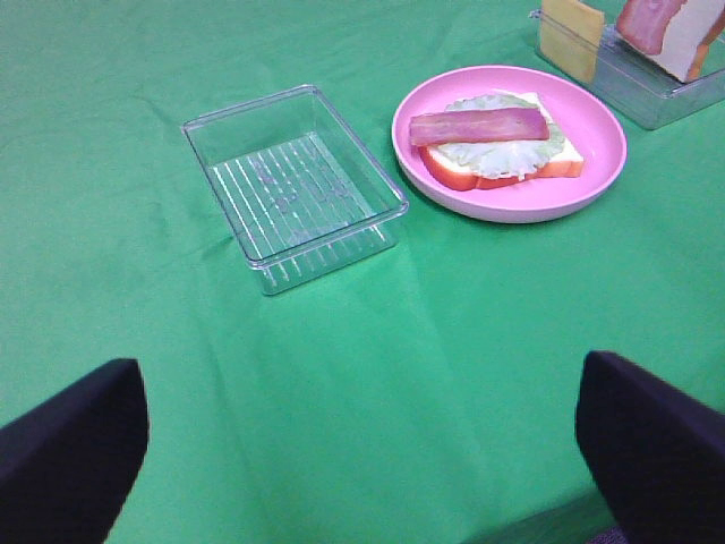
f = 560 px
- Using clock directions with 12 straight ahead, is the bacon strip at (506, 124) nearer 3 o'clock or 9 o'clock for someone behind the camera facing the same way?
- 3 o'clock
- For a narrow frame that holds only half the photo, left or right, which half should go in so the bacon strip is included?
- right
